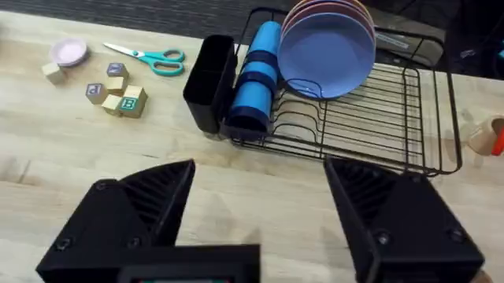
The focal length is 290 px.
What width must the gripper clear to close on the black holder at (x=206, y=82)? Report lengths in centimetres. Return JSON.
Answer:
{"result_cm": 8.1}
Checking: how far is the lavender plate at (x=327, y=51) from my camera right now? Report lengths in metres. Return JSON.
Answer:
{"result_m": 0.539}
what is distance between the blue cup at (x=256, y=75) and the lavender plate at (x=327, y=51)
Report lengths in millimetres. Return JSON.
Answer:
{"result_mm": 141}
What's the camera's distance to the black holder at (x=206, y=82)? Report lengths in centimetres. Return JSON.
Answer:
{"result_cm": 51.9}
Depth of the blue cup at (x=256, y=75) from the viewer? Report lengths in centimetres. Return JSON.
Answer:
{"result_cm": 52.6}
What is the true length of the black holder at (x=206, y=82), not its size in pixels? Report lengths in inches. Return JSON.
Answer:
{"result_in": 6.8}
